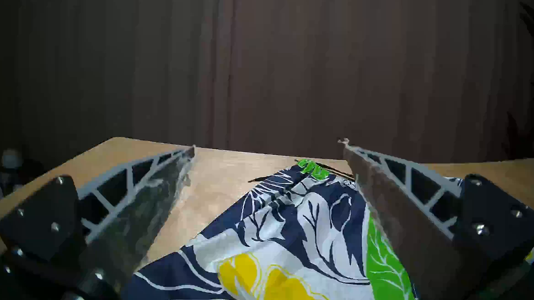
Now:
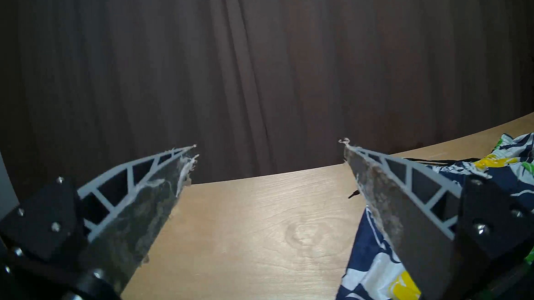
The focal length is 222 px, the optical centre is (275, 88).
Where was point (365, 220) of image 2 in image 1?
[243, 201]
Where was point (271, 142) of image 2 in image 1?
[232, 127]
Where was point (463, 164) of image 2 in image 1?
hidden
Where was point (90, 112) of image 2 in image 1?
[72, 56]
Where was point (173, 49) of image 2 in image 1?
[161, 13]
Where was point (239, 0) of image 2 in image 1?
out of view
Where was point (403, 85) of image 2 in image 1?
[371, 104]
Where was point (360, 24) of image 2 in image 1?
[344, 36]
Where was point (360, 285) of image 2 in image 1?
[193, 249]
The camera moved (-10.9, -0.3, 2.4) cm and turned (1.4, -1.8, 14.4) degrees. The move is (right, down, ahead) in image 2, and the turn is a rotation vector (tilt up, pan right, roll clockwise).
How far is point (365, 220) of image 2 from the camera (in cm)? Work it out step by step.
Same point in image 1: (243, 201)
Lens distortion: too large to triangulate
Estimated depth ≈ 26.4 cm
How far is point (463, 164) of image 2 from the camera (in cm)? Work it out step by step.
Same point in image 1: hidden, so can't triangulate
Estimated depth ≈ 32.3 cm
